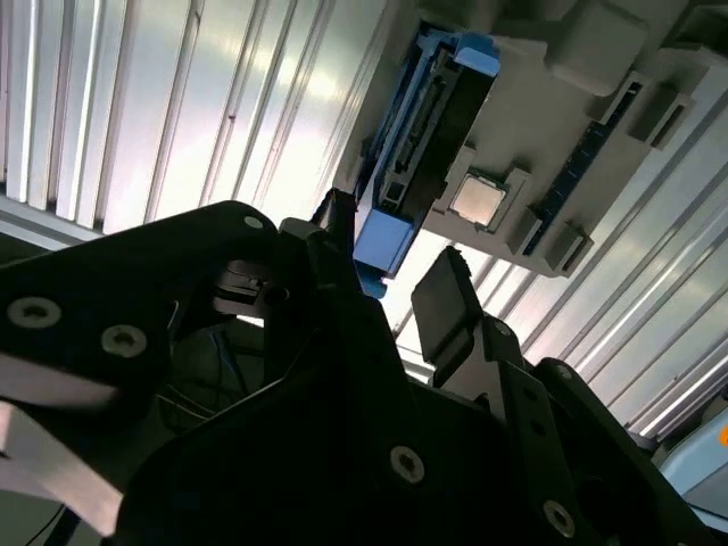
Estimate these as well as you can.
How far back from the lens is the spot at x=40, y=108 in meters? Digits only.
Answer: 0.34
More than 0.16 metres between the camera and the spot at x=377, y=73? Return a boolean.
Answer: true
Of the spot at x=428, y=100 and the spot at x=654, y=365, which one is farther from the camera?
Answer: spot at x=654, y=365
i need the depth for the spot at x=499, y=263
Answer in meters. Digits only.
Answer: 0.39
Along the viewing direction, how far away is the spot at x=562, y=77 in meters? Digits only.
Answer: 0.18
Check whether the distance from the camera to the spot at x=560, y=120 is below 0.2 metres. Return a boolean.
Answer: false
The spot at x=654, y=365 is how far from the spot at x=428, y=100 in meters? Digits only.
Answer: 0.40
